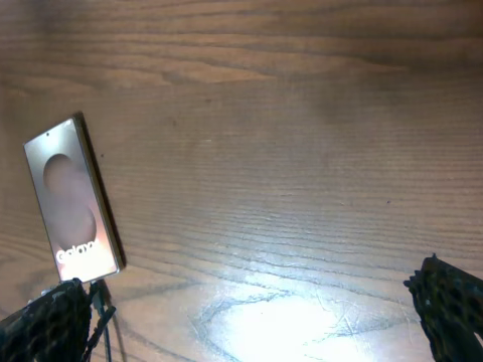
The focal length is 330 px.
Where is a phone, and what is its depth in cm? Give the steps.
Position in the image: (74, 209)
Endpoints: (52, 128), (94, 279)
Span in pixels = √((94 - 52)² + (279 - 128)²) = 157 px
Physical span ≈ 15.8 cm
Depth = focal length × physical span / span in pixels = 330 × 15.8 / 157 = 33.2 cm
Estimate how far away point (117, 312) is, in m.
0.320
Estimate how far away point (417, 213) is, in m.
0.242
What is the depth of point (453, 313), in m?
0.079
